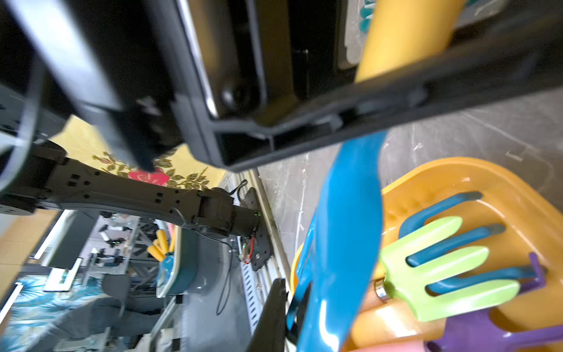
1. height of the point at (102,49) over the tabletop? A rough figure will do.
285 millimeters.
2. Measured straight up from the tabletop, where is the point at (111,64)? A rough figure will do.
283 millimeters.
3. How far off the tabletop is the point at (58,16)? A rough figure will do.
292 millimeters.
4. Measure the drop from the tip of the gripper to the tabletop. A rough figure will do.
200 millimeters.
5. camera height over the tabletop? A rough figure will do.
272 millimeters.
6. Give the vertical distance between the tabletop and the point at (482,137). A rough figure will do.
0 millimeters.
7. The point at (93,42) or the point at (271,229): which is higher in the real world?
The point at (93,42).
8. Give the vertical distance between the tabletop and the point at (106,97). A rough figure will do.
282 millimeters.
